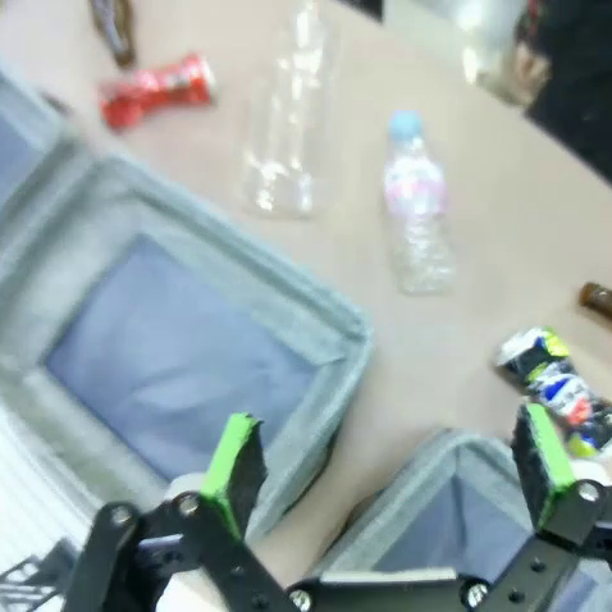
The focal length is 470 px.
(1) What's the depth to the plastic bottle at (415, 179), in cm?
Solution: roughly 39.6 centimeters
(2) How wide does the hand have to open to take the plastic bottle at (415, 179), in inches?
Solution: roughly 2.2 inches
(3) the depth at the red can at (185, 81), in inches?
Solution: roughly 15.9 inches
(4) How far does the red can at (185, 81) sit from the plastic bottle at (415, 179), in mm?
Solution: roughly 256 millimeters
